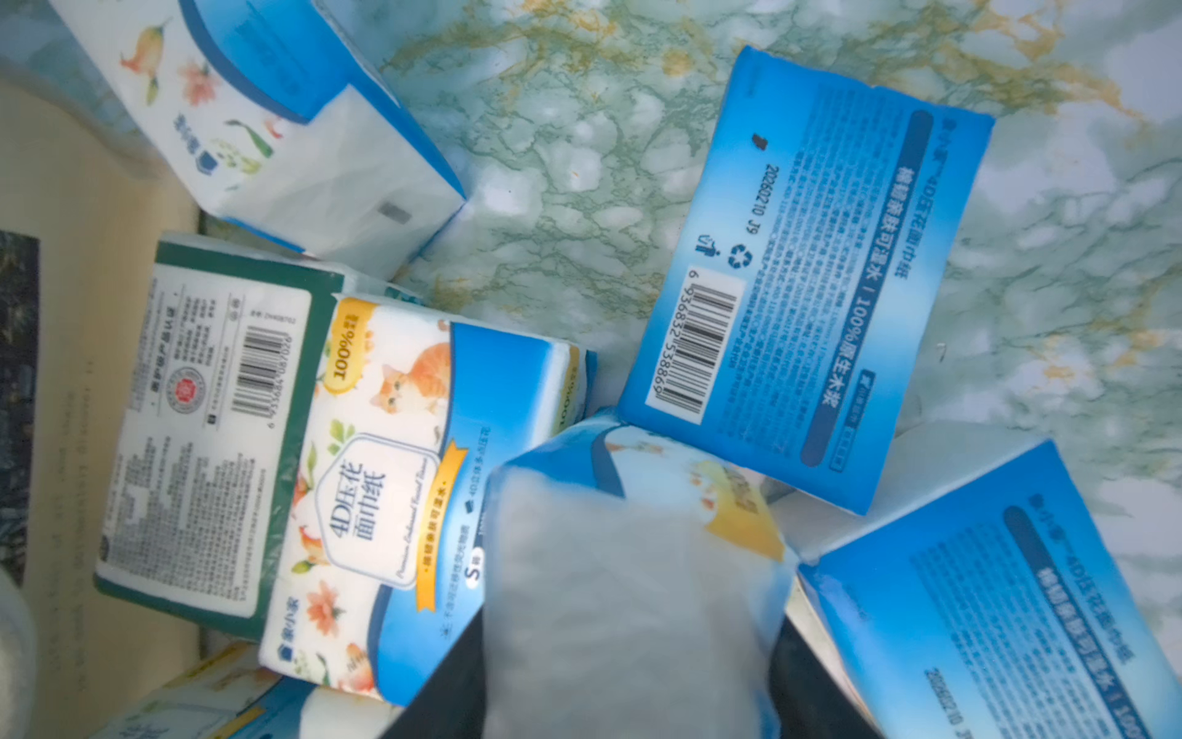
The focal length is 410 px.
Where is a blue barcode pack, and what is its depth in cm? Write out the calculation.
Position in the image: (806, 281)
Edges: (681, 232), (929, 317)
Apparent size = sqrt((929 - 681)**2 + (317 - 232)**2) = 262 px
Actual size ~ 8.6 cm
Distance from the camera = focal length * actual size / apparent size = 410 * 8.6 / 262 = 13.5 cm
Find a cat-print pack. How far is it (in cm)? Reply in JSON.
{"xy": [396, 486], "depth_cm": 13.7}
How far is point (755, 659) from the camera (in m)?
0.068
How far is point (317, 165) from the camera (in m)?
0.138
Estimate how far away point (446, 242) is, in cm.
21.8
